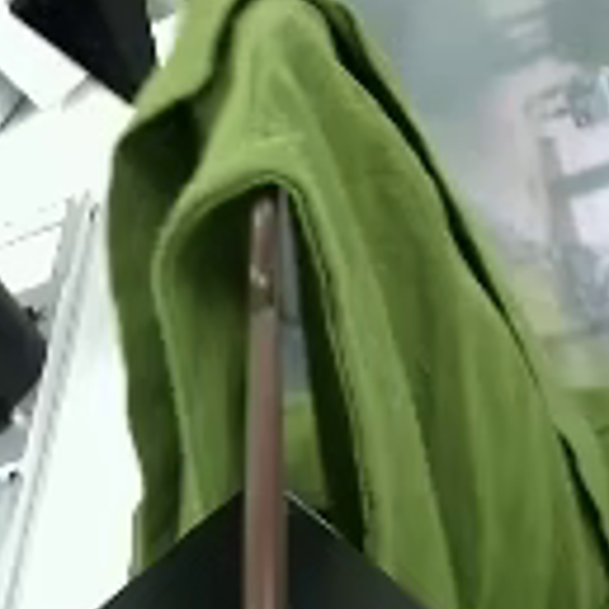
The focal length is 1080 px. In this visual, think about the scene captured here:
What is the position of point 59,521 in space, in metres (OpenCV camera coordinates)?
(-0.144, 0.128, 0.624)

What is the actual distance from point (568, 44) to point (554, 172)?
150mm

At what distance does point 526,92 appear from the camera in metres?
0.76

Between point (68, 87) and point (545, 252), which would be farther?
point (68, 87)

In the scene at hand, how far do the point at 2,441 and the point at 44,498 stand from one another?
73 millimetres

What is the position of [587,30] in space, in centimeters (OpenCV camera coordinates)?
(19.8, -19.1, 79.1)

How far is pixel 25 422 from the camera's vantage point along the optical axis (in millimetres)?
706

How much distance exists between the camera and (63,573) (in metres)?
0.59

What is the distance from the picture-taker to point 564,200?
2.142 ft

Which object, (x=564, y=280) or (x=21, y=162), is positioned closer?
(x=564, y=280)

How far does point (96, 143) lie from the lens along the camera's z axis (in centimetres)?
101.7

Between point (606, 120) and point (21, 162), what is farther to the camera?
point (21, 162)

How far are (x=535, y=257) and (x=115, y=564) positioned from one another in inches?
11.46

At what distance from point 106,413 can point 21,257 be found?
0.26 metres

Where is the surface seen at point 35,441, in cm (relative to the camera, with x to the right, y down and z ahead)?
(-17.3, 8.8, 68.7)

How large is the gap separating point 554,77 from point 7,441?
44.2cm

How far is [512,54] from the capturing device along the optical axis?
81.0 cm

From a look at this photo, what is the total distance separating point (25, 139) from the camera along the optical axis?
110.1 centimetres

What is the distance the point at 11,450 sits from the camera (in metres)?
0.69

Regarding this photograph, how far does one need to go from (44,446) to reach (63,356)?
3.48 inches

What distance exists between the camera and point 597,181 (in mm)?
654
